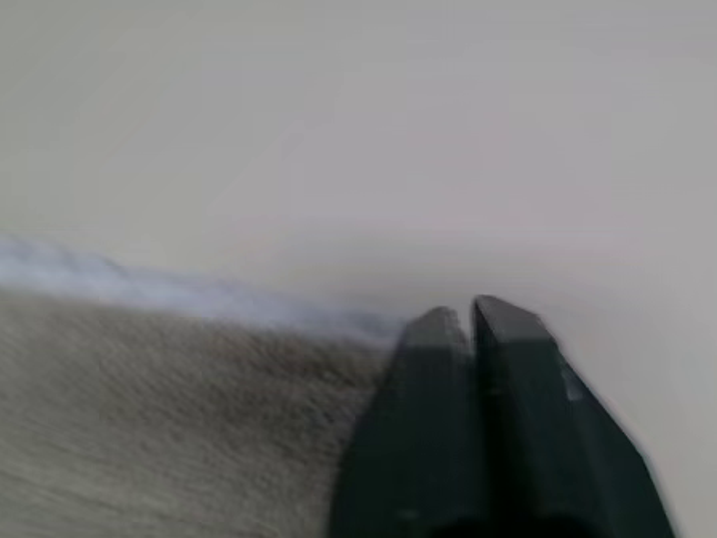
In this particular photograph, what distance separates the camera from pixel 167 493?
9.4cm

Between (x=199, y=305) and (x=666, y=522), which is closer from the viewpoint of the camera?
(x=666, y=522)

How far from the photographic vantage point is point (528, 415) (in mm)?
64

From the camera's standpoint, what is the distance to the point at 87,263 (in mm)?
115

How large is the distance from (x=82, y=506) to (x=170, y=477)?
0.53 inches

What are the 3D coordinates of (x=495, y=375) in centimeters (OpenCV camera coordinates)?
(1.6, 1.2, 7.2)

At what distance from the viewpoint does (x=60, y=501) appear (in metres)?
0.095

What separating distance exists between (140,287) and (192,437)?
0.030 metres

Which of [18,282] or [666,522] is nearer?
[666,522]

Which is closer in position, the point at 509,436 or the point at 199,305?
the point at 509,436

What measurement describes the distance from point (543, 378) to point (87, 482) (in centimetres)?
7.0

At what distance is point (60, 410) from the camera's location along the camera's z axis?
0.327 ft

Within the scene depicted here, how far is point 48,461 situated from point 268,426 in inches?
1.34

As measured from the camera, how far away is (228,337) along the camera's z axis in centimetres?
10.0

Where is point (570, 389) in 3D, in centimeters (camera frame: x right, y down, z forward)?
(2.3, 1.3, 6.7)

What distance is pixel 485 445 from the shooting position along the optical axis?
6.9 centimetres

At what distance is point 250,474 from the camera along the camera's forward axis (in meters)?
0.093

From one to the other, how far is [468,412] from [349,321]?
4.2 centimetres

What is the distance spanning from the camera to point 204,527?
91 mm

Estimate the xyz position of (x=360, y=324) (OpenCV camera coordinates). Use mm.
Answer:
(1, 9, 106)

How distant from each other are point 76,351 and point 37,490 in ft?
0.070
